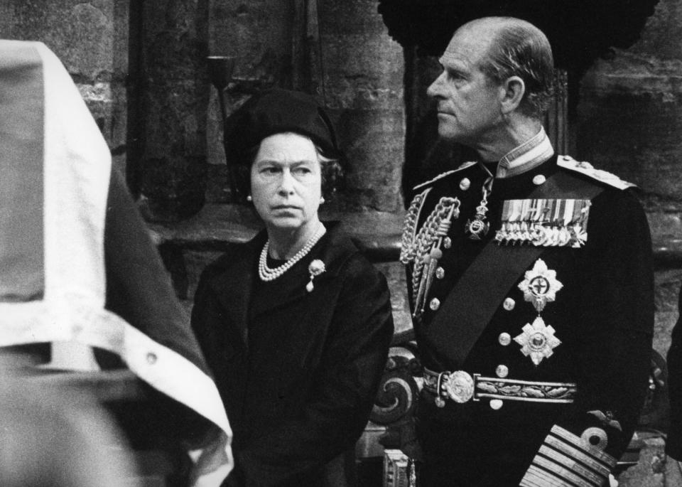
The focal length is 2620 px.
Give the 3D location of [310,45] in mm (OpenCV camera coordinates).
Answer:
(-114, -730, 9672)

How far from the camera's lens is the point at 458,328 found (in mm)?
5918

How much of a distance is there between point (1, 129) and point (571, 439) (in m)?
2.71

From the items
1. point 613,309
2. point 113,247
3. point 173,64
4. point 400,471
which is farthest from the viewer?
point 173,64

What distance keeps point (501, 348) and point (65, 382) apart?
294cm

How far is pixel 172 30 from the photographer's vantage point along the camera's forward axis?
9492 millimetres

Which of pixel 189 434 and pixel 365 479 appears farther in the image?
pixel 365 479

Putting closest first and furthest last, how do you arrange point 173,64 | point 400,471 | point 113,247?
point 113,247, point 400,471, point 173,64

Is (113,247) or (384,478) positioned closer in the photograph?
(113,247)

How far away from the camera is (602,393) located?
218 inches

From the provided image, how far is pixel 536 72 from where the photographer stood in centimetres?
597

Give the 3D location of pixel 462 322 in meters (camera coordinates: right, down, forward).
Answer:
(0.27, 0.18, 5.91)

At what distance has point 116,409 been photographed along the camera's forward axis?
302cm

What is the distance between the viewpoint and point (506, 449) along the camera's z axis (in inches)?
228

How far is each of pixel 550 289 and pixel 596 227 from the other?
0.56 ft

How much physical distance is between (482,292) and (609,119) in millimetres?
4487

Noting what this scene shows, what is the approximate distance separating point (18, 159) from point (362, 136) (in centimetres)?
654

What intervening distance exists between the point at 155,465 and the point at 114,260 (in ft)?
0.82

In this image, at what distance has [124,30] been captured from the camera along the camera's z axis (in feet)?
30.8

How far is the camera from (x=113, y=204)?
10.3 ft

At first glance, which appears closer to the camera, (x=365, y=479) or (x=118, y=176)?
(x=118, y=176)

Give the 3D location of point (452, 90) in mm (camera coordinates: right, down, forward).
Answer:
(260, -355, 6078)

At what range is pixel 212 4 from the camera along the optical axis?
972cm
